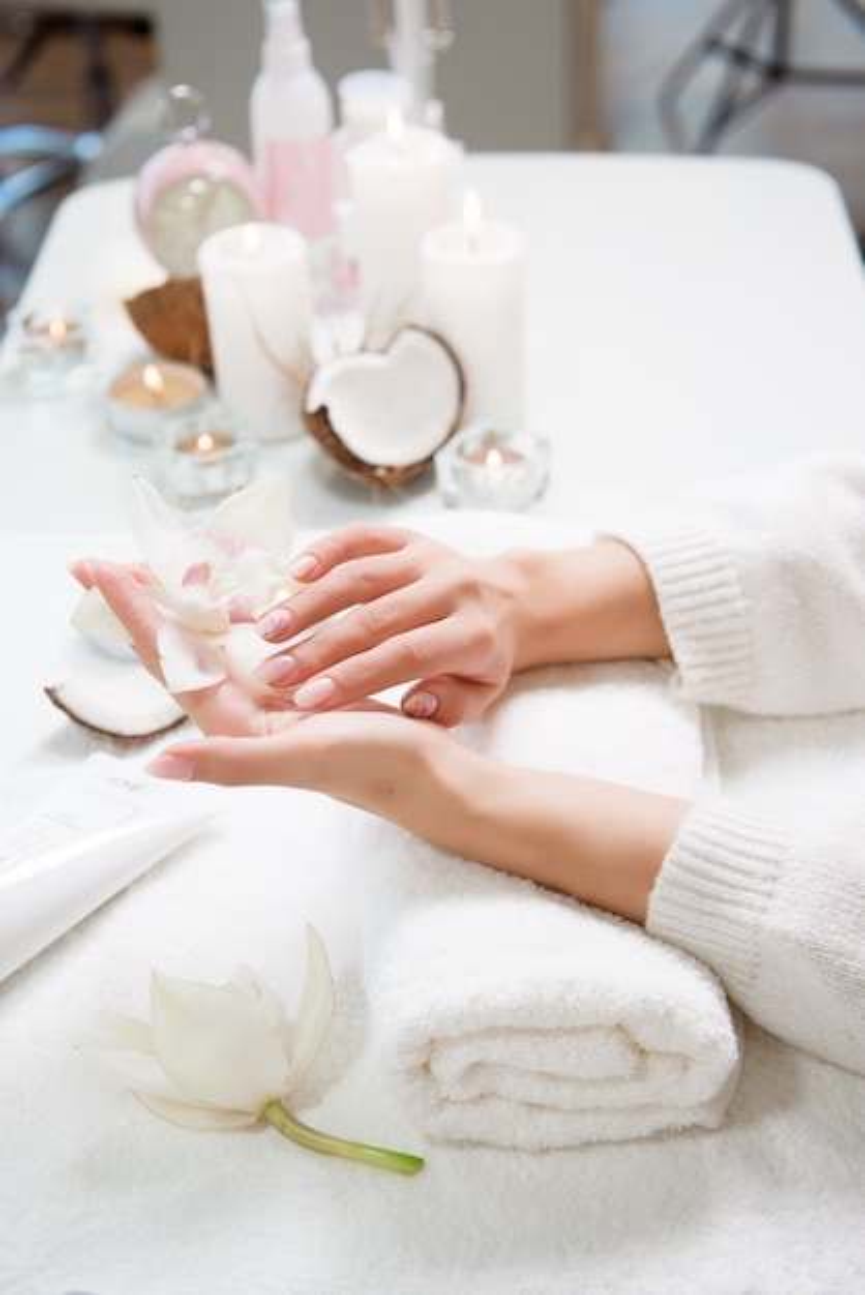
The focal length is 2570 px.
Q1. Which is nearer to the camera, would you say: the sweater cuff at [721, 890] or the coconut husk at [365, 466]?
A1. The sweater cuff

Q2. Depth to the glass votive cup at [493, 468], please.
A2. 5.5 feet

Q3. camera to the spot at [239, 762] distance pls
A3. 4.2 feet

Q4. Taking 2 feet as the threshold, is the coconut half at [388, 406] beyond it from the camera? Reply YES or NO.
A4. YES

Q5. the depth at the white towel at [541, 956]?
A5. 4.1 feet

